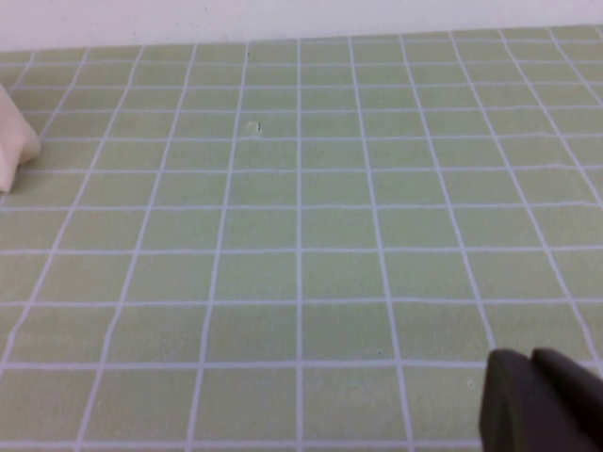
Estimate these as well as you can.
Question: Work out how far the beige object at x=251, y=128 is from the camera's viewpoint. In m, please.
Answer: 0.445 meters

